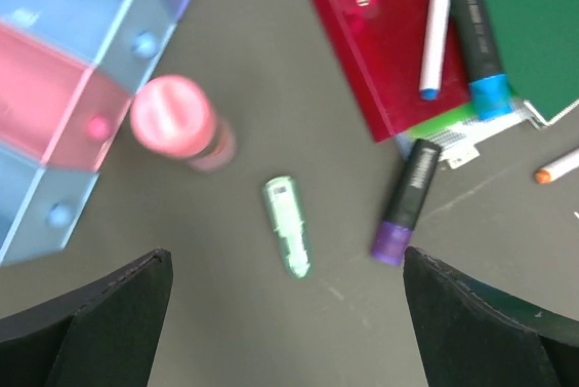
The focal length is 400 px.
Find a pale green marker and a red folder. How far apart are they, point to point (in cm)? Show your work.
Pale green marker: at (281, 195), depth ≈ 33.0 cm
Red folder: at (370, 1), depth ≈ 33.0 cm
Gap in the image plane ≈ 17.7 cm
Depth gap = 33.0 - 33.0 = 0.0 cm
Straight-line distance = √(gap in the image plane² + depth gap²) = √(17.7² + 0.0²) = 17.7 cm
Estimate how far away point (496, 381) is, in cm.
8.3
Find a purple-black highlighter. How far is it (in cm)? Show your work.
Pixel: (399, 219)
Edges: (383, 262), (428, 142)
Apparent size = √((428 - 383)² + (262 - 142)²) = 128 px
Real size ≈ 10.4 cm
Distance = focal length · real size / apparent size = 400 · 10.4 / 128 = 32.5 cm
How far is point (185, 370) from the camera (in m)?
0.343
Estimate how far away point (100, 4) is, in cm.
34.2
